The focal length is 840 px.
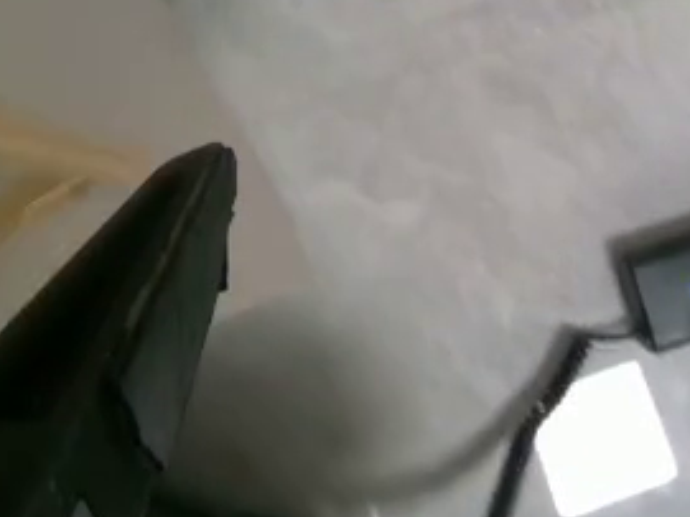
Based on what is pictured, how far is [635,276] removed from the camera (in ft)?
2.434

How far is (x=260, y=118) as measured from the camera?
797 mm

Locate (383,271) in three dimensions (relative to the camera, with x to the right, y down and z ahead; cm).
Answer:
(3.8, 1.2, 79.2)

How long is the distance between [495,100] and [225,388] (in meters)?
0.366

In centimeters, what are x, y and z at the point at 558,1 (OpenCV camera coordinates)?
(20.5, -24.8, 77.4)

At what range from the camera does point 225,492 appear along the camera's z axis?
2.682 ft

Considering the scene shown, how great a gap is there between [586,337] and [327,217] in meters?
0.268

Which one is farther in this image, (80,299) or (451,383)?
(451,383)

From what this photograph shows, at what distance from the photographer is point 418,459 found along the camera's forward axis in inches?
31.55

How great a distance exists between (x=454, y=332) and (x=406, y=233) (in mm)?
104

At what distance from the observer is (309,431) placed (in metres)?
0.808

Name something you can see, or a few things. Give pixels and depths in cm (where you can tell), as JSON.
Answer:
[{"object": "white square", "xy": [604, 439], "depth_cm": 77.6}, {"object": "cable", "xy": [497, 500]}, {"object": "grey tiled floor", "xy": [523, 19], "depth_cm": 77.7}]

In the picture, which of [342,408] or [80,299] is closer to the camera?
[80,299]

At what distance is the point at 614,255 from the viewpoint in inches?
30.35

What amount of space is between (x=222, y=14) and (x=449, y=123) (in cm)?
23.4

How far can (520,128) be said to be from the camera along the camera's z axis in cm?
77.9

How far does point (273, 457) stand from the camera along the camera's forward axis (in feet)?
2.663

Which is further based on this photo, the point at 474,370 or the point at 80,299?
the point at 474,370
